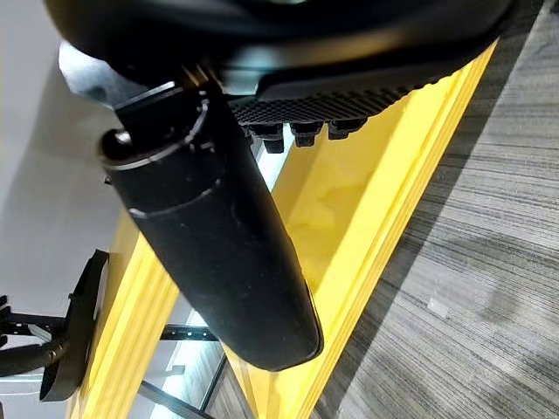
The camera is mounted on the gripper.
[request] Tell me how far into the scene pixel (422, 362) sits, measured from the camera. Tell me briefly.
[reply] Close to 557 millimetres.
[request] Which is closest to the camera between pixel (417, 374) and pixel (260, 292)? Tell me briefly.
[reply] Pretty sure it's pixel (260, 292).
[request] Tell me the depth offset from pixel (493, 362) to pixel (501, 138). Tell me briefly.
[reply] 87 millimetres more distance.
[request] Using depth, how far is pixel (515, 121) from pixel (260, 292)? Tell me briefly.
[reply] The distance is about 717 millimetres.
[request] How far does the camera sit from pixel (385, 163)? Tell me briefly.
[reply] The camera is 475 millimetres from pixel (385, 163).
